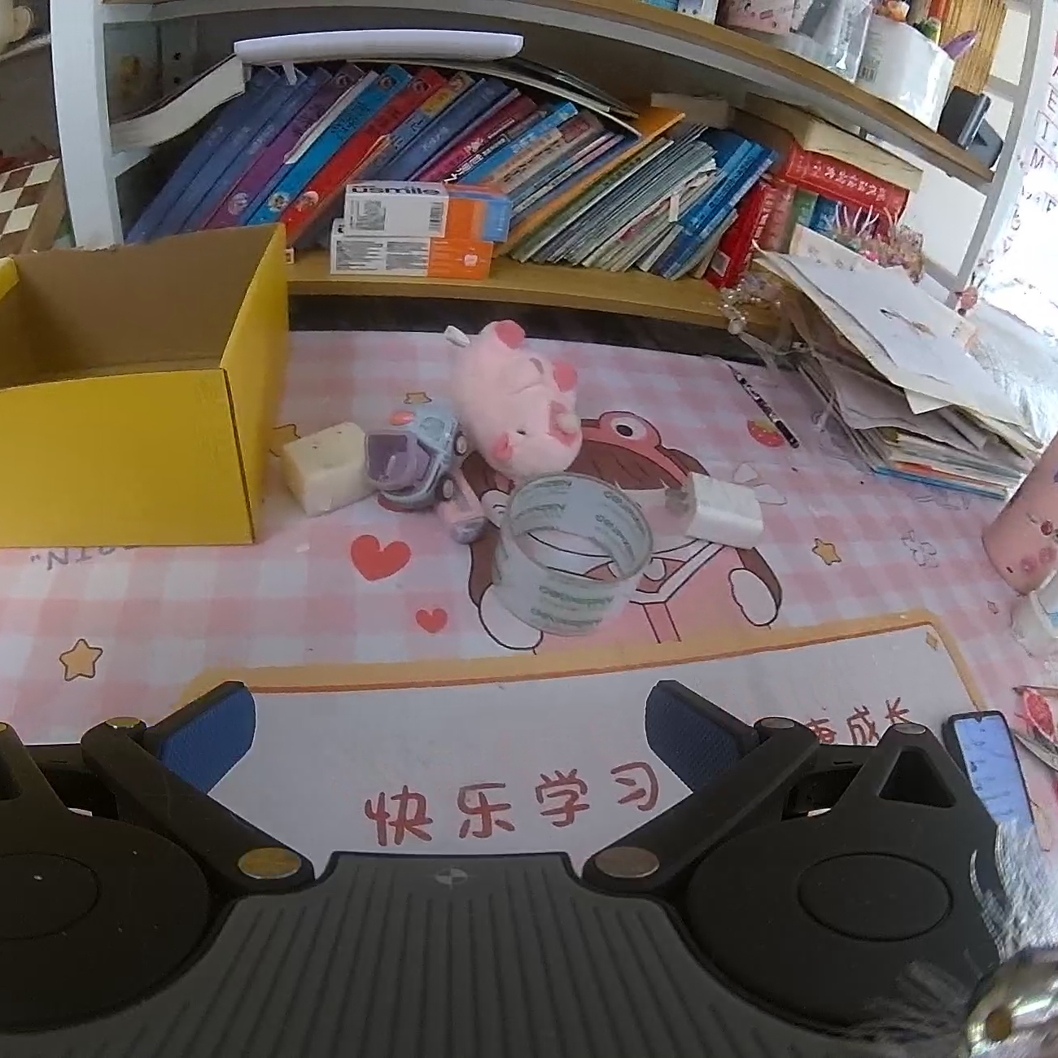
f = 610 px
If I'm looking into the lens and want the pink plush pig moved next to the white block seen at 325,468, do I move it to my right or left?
right
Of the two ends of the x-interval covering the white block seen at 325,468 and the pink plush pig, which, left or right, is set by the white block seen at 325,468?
left
